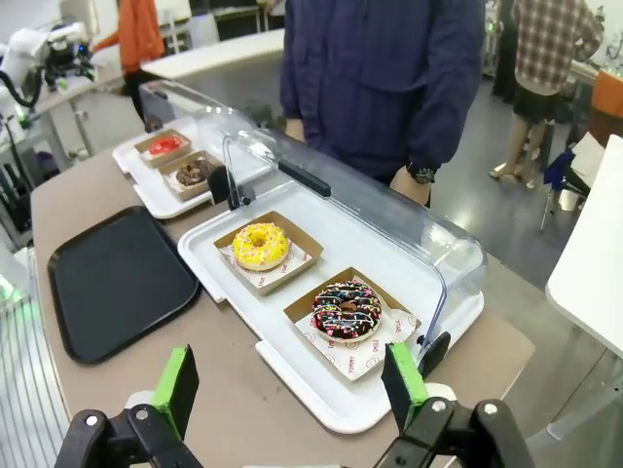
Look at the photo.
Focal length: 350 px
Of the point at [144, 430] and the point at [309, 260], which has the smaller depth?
the point at [144, 430]
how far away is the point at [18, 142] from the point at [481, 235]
2.63 m
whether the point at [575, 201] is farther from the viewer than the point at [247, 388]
yes
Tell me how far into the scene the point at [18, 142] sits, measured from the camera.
1.31 m
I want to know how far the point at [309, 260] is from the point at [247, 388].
0.22 m
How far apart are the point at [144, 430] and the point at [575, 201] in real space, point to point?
2.73 m
